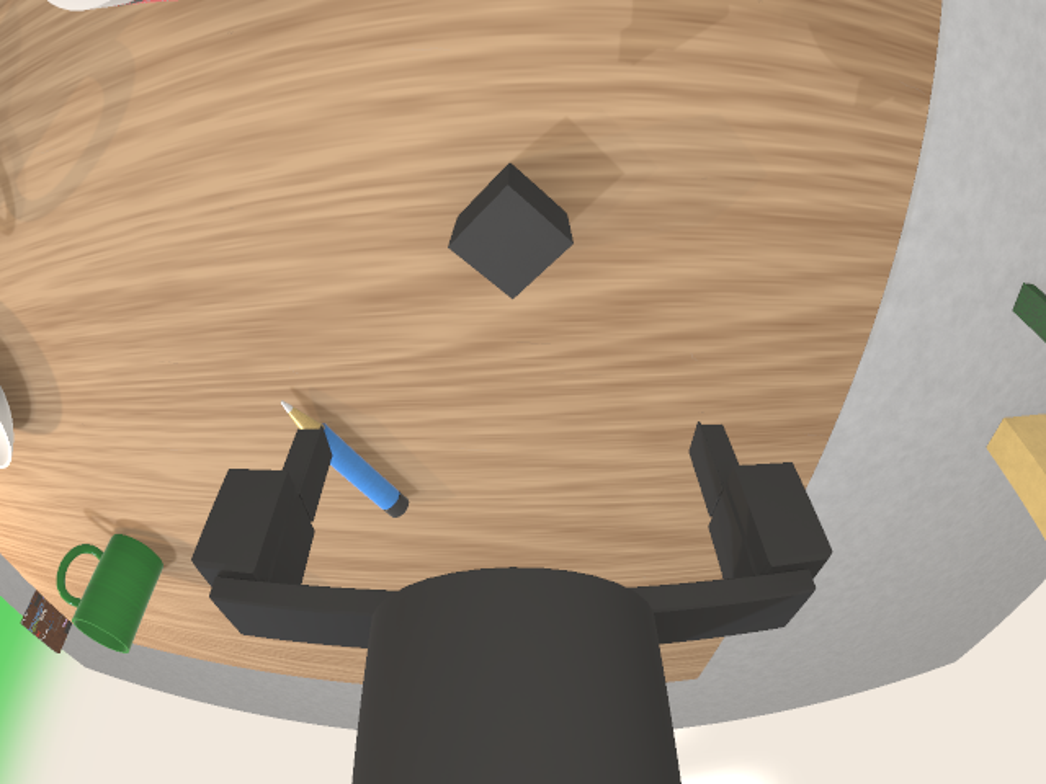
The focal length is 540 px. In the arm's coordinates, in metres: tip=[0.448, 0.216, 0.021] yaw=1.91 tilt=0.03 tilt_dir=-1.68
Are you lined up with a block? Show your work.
Block: at (510, 232)
Spot straight below the gripper: (515, 266)
Error right in the image ~ -0.002 m
Error up in the image ~ 0.016 m
Image right, in the arm's axes = (cos(yaw), sin(yaw)) = (cos(1.91), sin(1.91)) = (-0.333, 0.943)
Image up, in the arm's axes = (-sin(yaw), cos(yaw)) = (-0.943, -0.333)
Move = error right * image right + error up * image up = -0.002 * (-0.333, 0.943) + 0.016 * (-0.943, -0.333) = (-0.014, -0.007) m
Goal = tip + move = (0.448, 0.216) + (-0.014, -0.007) = (0.434, 0.209) m
Distance to move = sqrt((-0.014)**2 + (-0.007)**2) = 0.016 m
Lined up (within 0.02 m)? 0.016 < 0.02, so yes
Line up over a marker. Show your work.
Marker: at (355, 467)
Spot straight below the gripper: (515, 266)
Error right in the image ~ -0.104 m
Error up in the image ~ -0.151 m
Image right, in the arm's axes = (cos(yaw), sin(yaw)) = (cos(1.91), sin(1.91)) = (-0.333, 0.943)
Image up, in the arm's axes = (-sin(yaw), cos(yaw)) = (-0.943, -0.333)
Move = error right * image right + error up * image up = -0.104 * (-0.333, 0.943) + (-0.151) * (-0.943, -0.333) = (0.177, -0.048) m
Goal = tip + move = (0.448, 0.216) + (0.177, -0.048) = (0.625, 0.168) m
Distance to move = sqrt(0.177**2 + (-0.048)**2) = 0.183 m
Lined up already (within 0.02 m)? 0.183 >= 0.02, so no
